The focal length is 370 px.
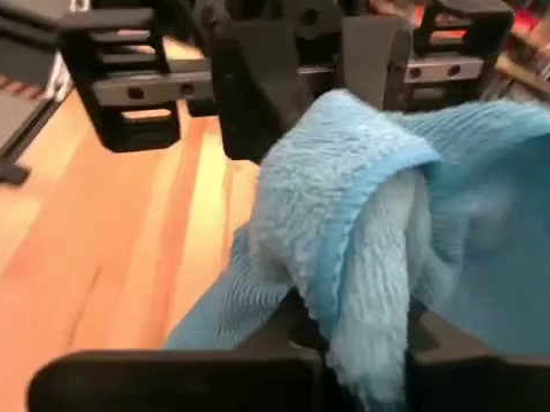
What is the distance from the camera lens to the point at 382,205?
72 millimetres

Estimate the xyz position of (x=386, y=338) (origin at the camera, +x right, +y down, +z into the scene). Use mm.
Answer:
(19, 23, 62)

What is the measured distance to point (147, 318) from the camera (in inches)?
13.32

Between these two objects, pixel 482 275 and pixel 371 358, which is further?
pixel 482 275

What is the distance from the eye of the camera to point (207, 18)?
13.4cm

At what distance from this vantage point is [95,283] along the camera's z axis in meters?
0.347

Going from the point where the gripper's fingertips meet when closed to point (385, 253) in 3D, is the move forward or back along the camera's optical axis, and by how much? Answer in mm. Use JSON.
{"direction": "back", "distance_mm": 39}

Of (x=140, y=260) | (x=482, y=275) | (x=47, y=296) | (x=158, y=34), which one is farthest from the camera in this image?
(x=140, y=260)

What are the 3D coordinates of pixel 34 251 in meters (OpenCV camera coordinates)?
(-0.214, 0.041, 0.350)

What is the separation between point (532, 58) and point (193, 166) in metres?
3.759

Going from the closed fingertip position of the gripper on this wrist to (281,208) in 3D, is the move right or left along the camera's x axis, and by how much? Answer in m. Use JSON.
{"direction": "left", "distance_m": 0.019}

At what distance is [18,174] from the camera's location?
39.9 centimetres

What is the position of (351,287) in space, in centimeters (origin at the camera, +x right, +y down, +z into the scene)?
(1.4, 1.5, 6.7)

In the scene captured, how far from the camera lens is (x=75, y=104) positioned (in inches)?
20.28

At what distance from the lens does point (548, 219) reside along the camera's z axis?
9.3 centimetres

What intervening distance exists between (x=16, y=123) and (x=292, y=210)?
1.626 feet

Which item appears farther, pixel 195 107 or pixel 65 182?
pixel 65 182

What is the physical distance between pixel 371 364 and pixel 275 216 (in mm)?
36

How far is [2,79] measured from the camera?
19.85 inches

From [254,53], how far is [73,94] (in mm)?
494

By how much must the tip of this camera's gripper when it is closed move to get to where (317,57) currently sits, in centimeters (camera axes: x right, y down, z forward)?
(-0.3, -7.9, 4.1)

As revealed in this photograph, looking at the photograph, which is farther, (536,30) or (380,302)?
(536,30)

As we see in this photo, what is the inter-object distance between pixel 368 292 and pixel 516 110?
56 mm

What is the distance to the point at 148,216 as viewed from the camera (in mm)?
421

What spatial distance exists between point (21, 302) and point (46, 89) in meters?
0.320

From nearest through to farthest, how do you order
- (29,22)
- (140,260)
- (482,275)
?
(482,275), (140,260), (29,22)

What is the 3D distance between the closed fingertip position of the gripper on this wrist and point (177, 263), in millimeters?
308
